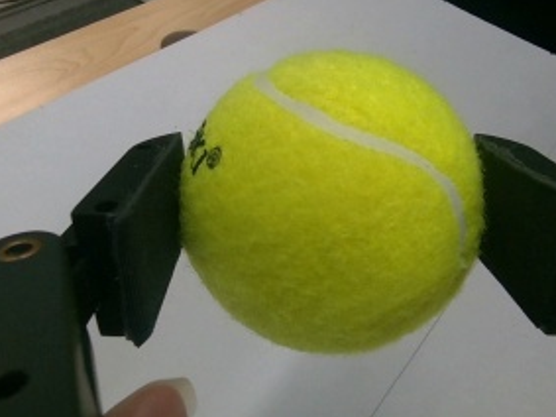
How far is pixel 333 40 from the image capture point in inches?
15.60

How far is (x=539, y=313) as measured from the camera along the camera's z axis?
83 mm

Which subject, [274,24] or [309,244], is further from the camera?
[274,24]

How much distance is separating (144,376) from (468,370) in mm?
166

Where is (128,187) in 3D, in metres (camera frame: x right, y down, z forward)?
(-0.029, -0.004, 0.083)

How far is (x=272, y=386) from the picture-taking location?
8.30 inches

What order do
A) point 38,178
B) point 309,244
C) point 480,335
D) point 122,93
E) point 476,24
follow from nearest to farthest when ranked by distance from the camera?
1. point 309,244
2. point 480,335
3. point 38,178
4. point 122,93
5. point 476,24

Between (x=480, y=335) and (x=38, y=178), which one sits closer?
(x=480, y=335)

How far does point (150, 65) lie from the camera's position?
353 millimetres

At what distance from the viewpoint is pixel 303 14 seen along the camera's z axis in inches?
16.45

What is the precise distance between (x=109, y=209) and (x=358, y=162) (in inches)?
1.84

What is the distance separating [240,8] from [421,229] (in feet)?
1.446

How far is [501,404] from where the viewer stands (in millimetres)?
214

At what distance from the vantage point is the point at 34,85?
0.362m

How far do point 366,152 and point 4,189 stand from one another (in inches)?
10.45

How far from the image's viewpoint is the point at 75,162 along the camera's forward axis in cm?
28.7

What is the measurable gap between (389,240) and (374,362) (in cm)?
16.2

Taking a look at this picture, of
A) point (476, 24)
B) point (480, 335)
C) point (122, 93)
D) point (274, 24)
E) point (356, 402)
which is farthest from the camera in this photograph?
point (476, 24)

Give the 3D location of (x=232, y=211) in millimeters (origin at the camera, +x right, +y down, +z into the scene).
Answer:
(-9, 1, 87)

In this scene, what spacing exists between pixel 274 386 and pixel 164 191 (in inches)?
5.90

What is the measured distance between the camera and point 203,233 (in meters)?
0.094

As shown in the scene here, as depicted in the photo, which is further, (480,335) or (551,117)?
(551,117)

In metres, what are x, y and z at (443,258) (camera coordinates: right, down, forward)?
(0.033, 0.010, 0.085)
